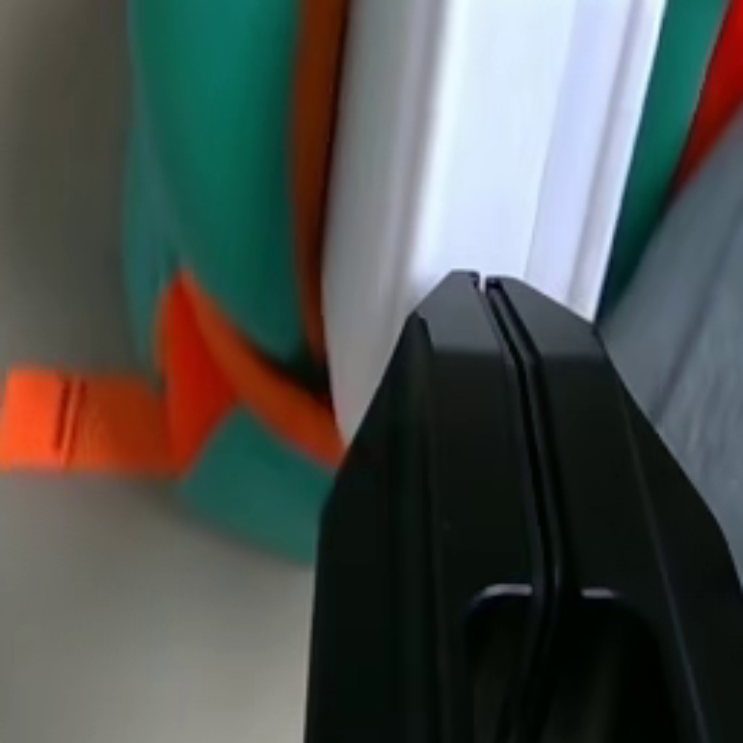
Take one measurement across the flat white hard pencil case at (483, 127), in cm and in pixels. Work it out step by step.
Real size ≈ 3.4 cm
Edge pixels: (338, 111), (631, 145)
Apparent size = √((631 - 338)² + (145 - 111)²) = 295 px
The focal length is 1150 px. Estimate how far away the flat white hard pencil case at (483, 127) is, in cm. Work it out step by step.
Distance = focal length · real size / apparent size = 1150 · 3.4 / 295 = 13.3 cm
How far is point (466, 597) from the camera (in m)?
0.08
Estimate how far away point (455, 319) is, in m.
0.11
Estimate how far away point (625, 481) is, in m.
0.09
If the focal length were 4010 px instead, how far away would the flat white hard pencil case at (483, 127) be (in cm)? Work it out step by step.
Distance = focal length · real size / apparent size = 4010 · 3.4 / 295 = 46.2 cm
